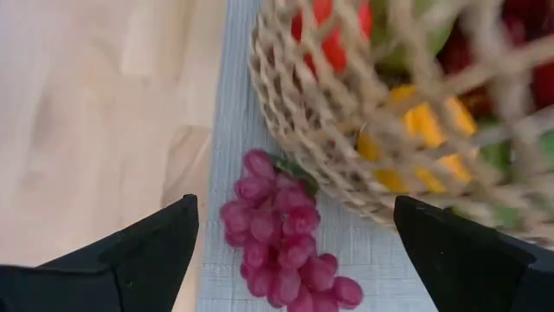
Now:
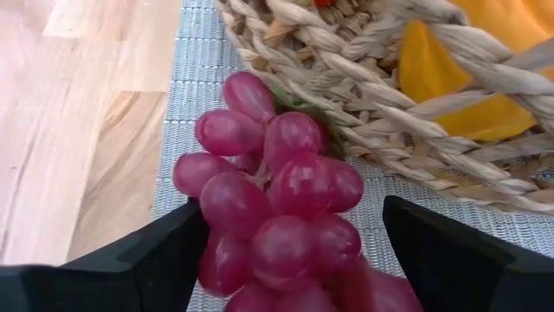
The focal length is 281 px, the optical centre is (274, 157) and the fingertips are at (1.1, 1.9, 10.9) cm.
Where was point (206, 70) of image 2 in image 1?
[237, 111]
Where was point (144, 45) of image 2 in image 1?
[194, 87]
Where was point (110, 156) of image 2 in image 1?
[176, 170]
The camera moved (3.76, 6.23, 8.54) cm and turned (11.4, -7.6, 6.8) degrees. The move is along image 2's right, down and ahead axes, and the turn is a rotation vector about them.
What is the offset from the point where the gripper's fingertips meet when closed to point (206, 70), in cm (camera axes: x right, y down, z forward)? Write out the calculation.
Match in image 1: (237, 111)
Lens distortion: small
With the camera's turn undone = (237, 111) rotated by (-11.4, 7.6, -6.8) degrees = (273, 170)
Disparity in y = 170 − 70 = 100 px
Pixels from centre = 170 − 157 = 13 px
Depth = (focal length × move down − pixels from centre × move ahead) ÷ disparity = (281 × 6.23 − 13 × 8.54) ÷ 100 = (1750.63 − 111.02) ÷ 100 = 1639.61 ÷ 100 = 16.4 cm
Right of the camera = (x − centre x) × depth ÷ focal length = (206 − 274) × 16.4 ÷ 281 = -4.0 cm
Down from the camera = (y − centre y) × depth ÷ focal length = (70 − 157) × 16.4 ÷ 281 = -5.1 cm
From the fingertips = (right, down, depth) − fingertips = (-4.0, -5.1, 16.4) − (1.1, 1.9, 10.9) = (-5.1, -7.0, 5.5) cm
Between the fingers? no
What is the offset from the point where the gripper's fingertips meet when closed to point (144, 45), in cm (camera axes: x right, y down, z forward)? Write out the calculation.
Match in image 1: (194, 87)
Lens distortion: small
With the camera's turn undone = (194, 87) rotated by (-11.4, 7.6, -6.8) degrees = (231, 153)
Disparity in y = 153 − 45 = 108 px
Pixels from centre = 153 − 157 = -4 px
Depth = (focal length × move down − pixels from centre × move ahead) ÷ disparity = (281 × 6.23 − (-4) × 8.54) ÷ 108 = (1750.63 − (-34.16)) ÷ 108 = 1784.79 ÷ 108 = 16.5 cm
Right of the camera = (x − centre x) × depth ÷ focal length = (144 − 274) × 16.5 ÷ 281 = -7.6 cm
Down from the camera = (y − centre y) × depth ÷ focal length = (45 − 157) × 16.5 ÷ 281 = -6.6 cm
From the fingertips = (right, down, depth) − fingertips = (-7.6, -6.6, 16.5) − (1.1, 1.9, 10.9) = (-8.7, -8.5, 5.6) cm
Between the fingers? no
